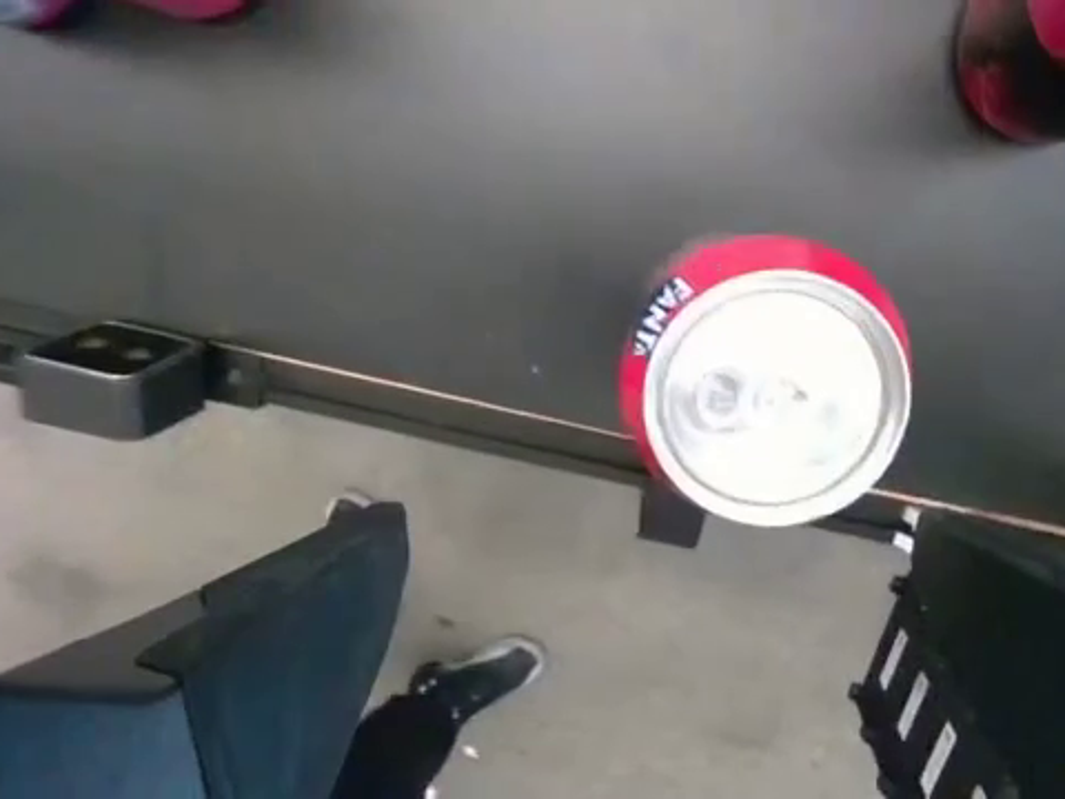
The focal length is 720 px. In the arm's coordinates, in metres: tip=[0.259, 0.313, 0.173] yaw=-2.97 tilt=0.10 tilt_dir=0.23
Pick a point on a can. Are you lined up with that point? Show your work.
Can: at (766, 373)
Going straight down, the gripper lands at: (670, 407)
Error right in the image ≈ 0.020 m
Error up in the image ≈ 0.009 m
Image right, in the arm's axes = (cos(yaw), sin(yaw)) = (cos(-2.97), sin(-2.97)) = (-0.985, -0.171)
Image up, in the arm's axes = (-sin(yaw), cos(yaw)) = (0.171, -0.985)
Move = error right * image right + error up * image up = 0.020 * (-0.985, -0.171) + 0.009 * (0.171, -0.985) = (-0.018, -0.012) m
Goal = tip + move = (0.259, 0.313) + (-0.018, -0.012) = (0.241, 0.301) m
Length of the move = sqrt((-0.018)^2 + (-0.012)^2) = 0.022 m
Lined up (within 0.02 m)? 0.022 >= 0.02, so no
